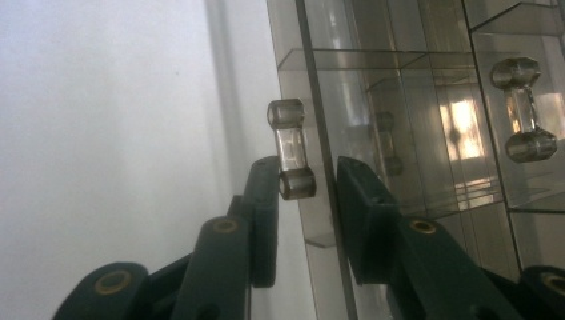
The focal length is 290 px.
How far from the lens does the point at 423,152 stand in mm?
145

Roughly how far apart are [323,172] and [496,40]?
3.15 inches

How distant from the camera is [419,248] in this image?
2.39 inches

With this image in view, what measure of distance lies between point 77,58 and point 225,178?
0.086 metres

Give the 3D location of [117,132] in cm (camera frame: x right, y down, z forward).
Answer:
(-7.5, -1.3, 13.3)

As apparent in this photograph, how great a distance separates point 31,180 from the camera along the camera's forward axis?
0.120 m

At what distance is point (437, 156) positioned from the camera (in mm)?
145

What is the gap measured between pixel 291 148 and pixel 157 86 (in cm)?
8.7

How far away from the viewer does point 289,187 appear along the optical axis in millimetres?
88

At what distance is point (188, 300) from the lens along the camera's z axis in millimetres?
48

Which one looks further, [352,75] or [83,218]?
[352,75]

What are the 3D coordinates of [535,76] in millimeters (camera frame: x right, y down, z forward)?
(84, -28, 95)

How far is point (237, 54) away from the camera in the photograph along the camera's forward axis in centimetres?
15.7

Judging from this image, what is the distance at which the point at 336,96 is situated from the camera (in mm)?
146

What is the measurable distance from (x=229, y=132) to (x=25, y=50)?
0.306 ft

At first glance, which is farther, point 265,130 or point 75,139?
point 265,130
